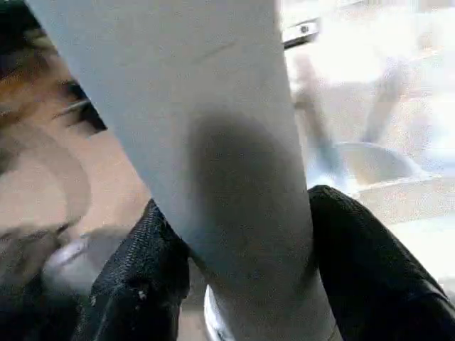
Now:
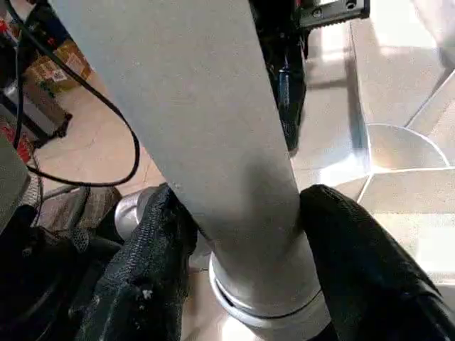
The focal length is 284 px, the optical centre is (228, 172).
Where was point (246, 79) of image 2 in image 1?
[143, 145]
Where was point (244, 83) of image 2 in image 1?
[141, 149]
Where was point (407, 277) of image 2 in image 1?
on the gripper
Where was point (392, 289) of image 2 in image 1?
on the gripper
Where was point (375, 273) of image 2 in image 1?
on the gripper
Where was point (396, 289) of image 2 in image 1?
on the gripper
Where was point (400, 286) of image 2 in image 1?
on the gripper
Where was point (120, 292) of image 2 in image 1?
on the gripper
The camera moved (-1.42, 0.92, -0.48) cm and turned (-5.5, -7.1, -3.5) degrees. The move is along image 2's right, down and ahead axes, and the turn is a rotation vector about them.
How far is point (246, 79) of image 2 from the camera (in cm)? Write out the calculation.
Match in image 1: (143, 145)
Lens distortion: small
Without the rotation = (143, 145) rotated by (5.5, 7.1, 3.5) degrees = (182, 114)
Parallax in x = 182 - 246 = -64 px
Pixels from centre = 182 - 228 = -46 px
Depth = (focal length * move right - pixels from centre * move ahead) / parallax = (284 * (-1.42) - (-46) * (-0.48)) / (-64) = (-403.28 - 22.08) / (-64) = -425.36 / (-64) = 6.6 cm
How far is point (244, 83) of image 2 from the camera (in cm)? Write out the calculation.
Match in image 1: (141, 149)
Lens distortion: small
Without the rotation = (141, 149) rotated by (5.5, 7.1, 3.5) degrees = (180, 118)
Parallax in x = 180 - 244 = -64 px
Pixels from centre = 180 - 228 = -48 px
Depth = (focal length * move right - pixels from centre * move ahead) / parallax = (284 * (-1.42) - (-48) * (-0.48)) / (-64) = (-403.28 - 23.04) / (-64) = -426.32 / (-64) = 6.7 cm
